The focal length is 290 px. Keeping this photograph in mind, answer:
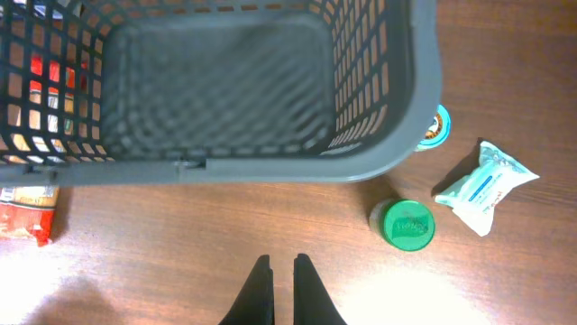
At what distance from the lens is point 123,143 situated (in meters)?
0.457

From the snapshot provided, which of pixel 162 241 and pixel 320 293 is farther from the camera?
pixel 162 241

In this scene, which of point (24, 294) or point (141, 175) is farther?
point (24, 294)

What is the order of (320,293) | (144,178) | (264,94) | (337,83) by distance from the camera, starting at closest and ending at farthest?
(320,293)
(144,178)
(337,83)
(264,94)

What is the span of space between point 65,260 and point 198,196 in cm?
24.3

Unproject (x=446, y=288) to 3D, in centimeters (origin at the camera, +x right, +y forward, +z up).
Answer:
(24.5, 44.1, -19.3)

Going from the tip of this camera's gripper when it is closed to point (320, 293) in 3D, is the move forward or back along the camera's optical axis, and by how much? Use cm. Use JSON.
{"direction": "back", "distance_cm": 2.7}

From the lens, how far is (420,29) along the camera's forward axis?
191mm

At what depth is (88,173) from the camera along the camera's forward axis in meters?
0.203

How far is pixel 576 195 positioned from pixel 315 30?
47.5 cm

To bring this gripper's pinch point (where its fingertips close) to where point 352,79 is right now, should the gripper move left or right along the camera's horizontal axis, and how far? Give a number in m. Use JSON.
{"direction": "right", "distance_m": 0.078}

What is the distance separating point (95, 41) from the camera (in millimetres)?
447

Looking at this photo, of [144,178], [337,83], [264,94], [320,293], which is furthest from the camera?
[264,94]

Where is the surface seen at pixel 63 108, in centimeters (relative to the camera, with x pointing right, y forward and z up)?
(-28.8, 37.6, 6.8)

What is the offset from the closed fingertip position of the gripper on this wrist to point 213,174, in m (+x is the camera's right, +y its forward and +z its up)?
(-0.048, 0.100, 0.026)

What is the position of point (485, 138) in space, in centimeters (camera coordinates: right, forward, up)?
(31.6, 46.0, 3.6)

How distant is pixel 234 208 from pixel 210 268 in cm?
10.1

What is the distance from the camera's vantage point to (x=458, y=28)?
18.84 inches

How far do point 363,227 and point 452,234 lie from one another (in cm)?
13.6

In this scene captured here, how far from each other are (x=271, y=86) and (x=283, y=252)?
260 millimetres

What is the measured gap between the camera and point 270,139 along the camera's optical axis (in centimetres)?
44.7

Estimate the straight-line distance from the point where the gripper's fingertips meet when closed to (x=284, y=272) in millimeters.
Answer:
386

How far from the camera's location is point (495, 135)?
0.459 meters

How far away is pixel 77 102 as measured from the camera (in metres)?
0.399

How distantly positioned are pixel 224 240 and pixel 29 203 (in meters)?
0.308

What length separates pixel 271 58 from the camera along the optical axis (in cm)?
46.0

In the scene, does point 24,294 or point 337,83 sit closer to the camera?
point 337,83
